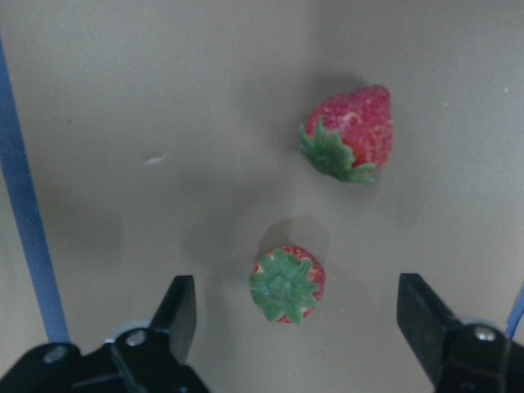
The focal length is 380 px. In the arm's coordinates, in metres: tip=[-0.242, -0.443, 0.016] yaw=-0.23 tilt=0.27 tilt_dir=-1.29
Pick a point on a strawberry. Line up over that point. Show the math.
Strawberry: at (346, 133)
Spot straight below the gripper: (296, 288)
Error right in the image ~ 0.015 m
Error up in the image ~ 0.069 m
Image right, in the arm's axes = (cos(yaw), sin(yaw)) = (cos(-0.23), sin(-0.23)) = (0.974, -0.228)
Image up, in the arm's axes = (-sin(yaw), cos(yaw)) = (0.228, 0.974)
Move = error right * image right + error up * image up = 0.015 * (0.974, -0.228) + 0.069 * (0.228, 0.974) = (0.030, 0.064) m
Goal = tip + move = (-0.242, -0.443) + (0.030, 0.064) = (-0.212, -0.379) m
Distance to move = sqrt(0.030**2 + 0.064**2) = 0.071 m
Lined up before moving (within 0.02 m)? 0.071 >= 0.02, so no
